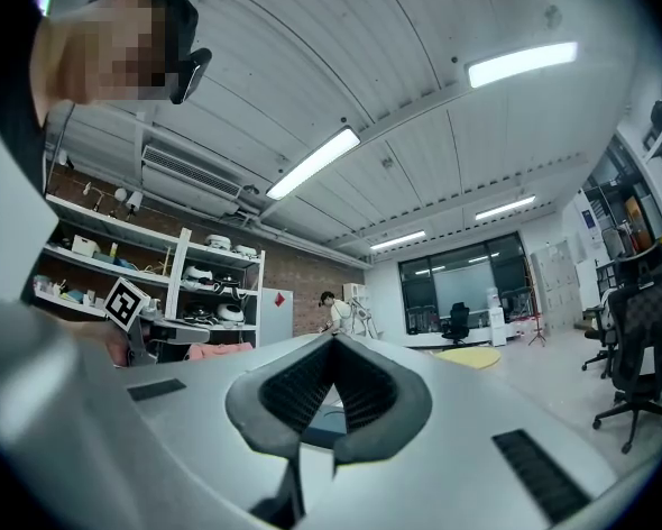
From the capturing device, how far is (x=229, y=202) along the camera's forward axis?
2.109 meters

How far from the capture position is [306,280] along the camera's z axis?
381.3 centimetres

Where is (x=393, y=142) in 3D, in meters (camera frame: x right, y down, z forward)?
(0.717, -1.407, 1.603)

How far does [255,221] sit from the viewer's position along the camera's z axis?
258.6 centimetres

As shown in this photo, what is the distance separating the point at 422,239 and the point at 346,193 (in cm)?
312.4

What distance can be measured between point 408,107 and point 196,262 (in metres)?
3.218

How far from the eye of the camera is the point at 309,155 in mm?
1395

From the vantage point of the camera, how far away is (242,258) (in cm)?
208.3

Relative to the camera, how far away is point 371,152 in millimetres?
1769

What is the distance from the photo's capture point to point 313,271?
13.235ft

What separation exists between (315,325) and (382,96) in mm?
4001

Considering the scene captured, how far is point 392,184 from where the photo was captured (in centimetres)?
231.9

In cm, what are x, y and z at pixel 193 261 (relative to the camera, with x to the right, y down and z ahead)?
(-199.1, -2.6, 208.9)

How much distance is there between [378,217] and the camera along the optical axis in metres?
3.232

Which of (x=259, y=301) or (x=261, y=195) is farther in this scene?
(x=261, y=195)

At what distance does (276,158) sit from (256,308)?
1.918m

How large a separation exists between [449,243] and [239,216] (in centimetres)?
523.8

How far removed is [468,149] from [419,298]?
13.329 ft

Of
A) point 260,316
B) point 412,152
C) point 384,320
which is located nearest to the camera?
point 412,152

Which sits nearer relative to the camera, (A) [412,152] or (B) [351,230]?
(A) [412,152]

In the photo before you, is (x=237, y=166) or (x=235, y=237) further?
(x=235, y=237)

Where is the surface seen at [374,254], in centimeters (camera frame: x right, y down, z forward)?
(140.7, -34.1, 541.6)

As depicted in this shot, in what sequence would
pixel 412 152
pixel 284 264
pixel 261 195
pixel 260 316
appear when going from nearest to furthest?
pixel 412 152 < pixel 260 316 < pixel 261 195 < pixel 284 264
